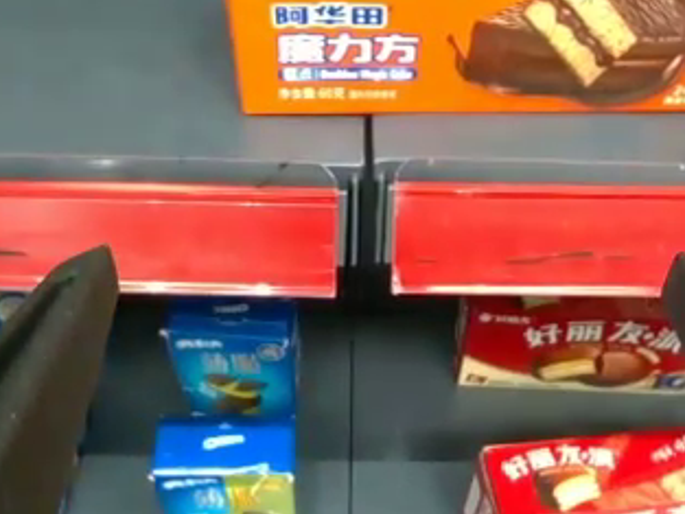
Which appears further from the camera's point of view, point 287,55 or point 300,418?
point 300,418

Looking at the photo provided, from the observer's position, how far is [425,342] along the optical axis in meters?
0.652

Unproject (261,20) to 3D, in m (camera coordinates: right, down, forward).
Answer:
(-0.027, -0.079, 0.243)

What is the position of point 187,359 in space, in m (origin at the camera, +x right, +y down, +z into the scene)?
(-0.116, 0.077, 0.529)

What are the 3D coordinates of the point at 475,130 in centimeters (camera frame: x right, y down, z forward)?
(4.8, -4.6, 26.2)

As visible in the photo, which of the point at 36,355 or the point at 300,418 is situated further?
the point at 300,418

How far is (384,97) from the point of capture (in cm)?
26.3

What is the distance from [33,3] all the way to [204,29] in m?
0.083

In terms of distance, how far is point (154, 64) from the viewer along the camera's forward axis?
0.294 meters

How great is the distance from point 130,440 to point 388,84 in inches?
17.12

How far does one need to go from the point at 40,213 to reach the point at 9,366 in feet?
0.572

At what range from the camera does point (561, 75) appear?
256 mm

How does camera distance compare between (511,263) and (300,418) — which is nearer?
(511,263)

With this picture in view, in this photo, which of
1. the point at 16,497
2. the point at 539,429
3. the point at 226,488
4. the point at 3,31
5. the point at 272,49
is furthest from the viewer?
the point at 539,429

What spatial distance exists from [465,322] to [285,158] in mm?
354

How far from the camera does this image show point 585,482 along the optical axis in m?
0.460

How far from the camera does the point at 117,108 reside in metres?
0.274

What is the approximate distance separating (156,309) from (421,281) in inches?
17.69

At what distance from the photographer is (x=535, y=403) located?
2.008 ft

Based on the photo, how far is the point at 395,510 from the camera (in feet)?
1.781

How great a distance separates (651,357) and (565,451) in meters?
0.163

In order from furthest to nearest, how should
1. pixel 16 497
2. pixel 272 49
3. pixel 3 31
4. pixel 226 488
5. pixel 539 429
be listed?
pixel 539 429
pixel 226 488
pixel 3 31
pixel 272 49
pixel 16 497

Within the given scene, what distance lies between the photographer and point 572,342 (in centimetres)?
57.9
